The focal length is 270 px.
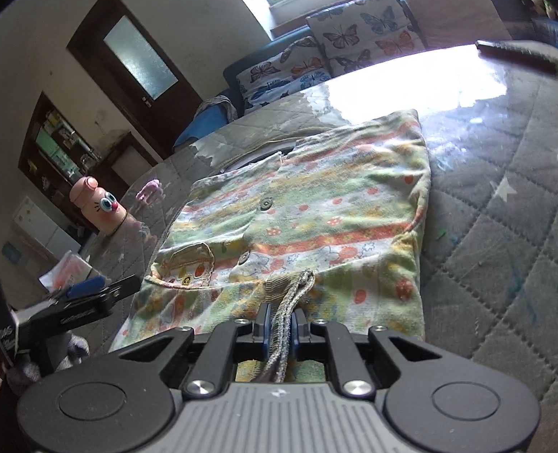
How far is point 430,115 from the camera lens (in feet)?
0.81

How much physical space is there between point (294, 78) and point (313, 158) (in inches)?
56.71

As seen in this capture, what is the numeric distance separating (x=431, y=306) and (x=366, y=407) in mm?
111

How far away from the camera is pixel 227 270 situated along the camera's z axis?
0.817 ft

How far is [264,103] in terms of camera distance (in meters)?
1.52

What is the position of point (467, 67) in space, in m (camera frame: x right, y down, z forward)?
(0.287, -0.251, 0.279)

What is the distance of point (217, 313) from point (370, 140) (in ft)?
0.74

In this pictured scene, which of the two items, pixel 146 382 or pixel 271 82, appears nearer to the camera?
pixel 146 382

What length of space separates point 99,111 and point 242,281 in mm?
3074

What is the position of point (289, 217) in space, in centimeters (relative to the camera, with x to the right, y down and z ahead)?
(1.0, -0.9, 25.4)

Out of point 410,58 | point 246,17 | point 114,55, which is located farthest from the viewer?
point 114,55

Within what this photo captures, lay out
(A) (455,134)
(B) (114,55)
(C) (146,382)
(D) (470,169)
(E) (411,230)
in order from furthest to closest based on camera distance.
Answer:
(B) (114,55) > (A) (455,134) > (D) (470,169) > (E) (411,230) > (C) (146,382)

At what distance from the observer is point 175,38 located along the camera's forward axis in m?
1.63

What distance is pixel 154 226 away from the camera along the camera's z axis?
427 millimetres

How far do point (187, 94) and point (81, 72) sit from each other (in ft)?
4.24

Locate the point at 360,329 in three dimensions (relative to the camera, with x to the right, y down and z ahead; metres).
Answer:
(0.045, 0.056, 0.134)

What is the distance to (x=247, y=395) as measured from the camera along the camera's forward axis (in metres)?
0.05

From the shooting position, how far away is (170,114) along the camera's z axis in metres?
2.43

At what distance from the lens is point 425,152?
0.651 ft

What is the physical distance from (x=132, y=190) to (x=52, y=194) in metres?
4.61

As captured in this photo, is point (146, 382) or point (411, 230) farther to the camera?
point (411, 230)

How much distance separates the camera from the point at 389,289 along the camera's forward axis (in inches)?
5.37

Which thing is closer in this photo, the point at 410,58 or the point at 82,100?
the point at 410,58
